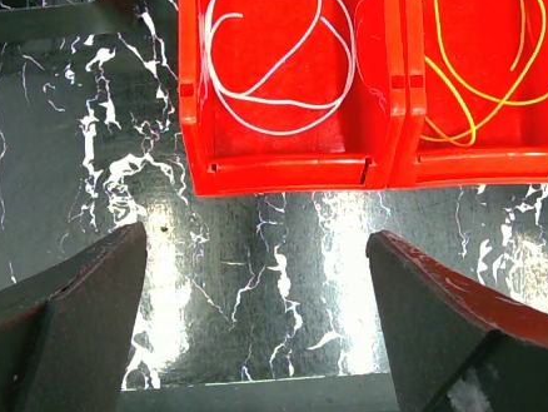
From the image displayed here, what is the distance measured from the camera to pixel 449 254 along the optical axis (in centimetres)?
33.9

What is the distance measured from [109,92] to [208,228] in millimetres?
116

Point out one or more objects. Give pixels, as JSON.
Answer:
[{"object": "white cable", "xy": [278, 48]}, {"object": "yellow cable", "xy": [503, 23]}]

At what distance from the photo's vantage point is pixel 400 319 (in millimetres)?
123

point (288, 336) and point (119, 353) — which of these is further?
point (288, 336)

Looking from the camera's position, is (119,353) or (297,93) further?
(297,93)

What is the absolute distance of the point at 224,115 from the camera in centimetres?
32.6

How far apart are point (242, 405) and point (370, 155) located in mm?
195

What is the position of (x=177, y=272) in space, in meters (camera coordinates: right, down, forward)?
(-0.066, 0.045, 0.333)

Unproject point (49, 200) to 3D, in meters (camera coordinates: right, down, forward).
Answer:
(-0.153, -0.003, 0.329)

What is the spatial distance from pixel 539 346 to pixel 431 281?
3.8 centimetres

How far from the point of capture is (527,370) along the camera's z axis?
0.07 meters

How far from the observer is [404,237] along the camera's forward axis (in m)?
0.34

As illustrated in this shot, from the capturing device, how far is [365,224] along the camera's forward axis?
1.105 ft

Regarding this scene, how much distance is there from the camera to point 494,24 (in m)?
0.33

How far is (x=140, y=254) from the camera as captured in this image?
0.14 meters

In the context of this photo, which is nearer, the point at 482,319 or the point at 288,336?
the point at 482,319

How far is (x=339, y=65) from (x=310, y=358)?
0.656 feet
